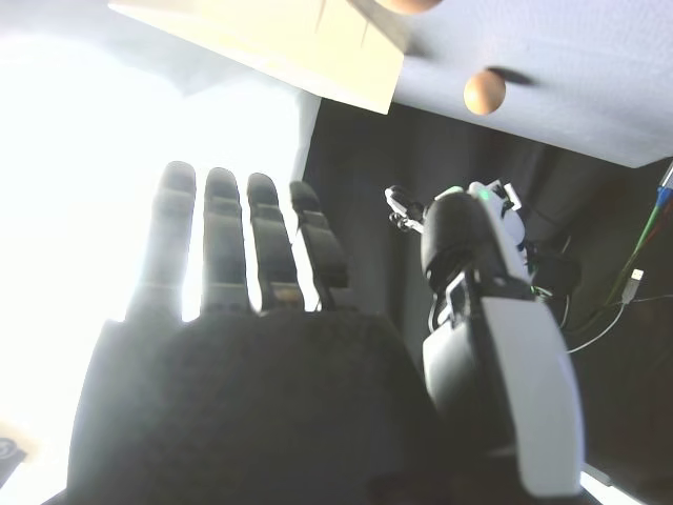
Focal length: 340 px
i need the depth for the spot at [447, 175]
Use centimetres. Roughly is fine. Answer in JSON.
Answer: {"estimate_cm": 88}
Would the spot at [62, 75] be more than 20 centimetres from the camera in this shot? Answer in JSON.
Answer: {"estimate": true}
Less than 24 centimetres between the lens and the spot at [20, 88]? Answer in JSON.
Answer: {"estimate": false}
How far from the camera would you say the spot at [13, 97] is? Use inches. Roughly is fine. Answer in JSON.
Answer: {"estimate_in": 13}
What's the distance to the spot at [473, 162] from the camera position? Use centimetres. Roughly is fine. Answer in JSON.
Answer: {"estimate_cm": 86}
